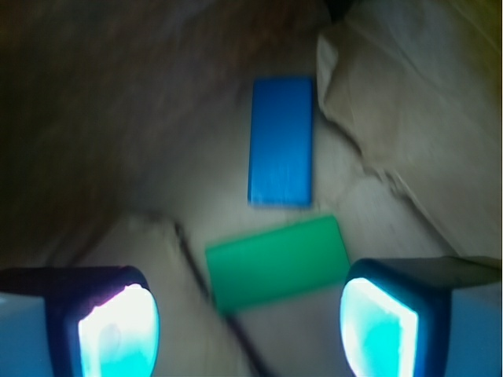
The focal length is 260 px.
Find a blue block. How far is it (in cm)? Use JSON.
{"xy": [280, 172], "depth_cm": 12.0}
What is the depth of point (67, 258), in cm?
13.3
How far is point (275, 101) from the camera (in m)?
0.126
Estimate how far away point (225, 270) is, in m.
0.117
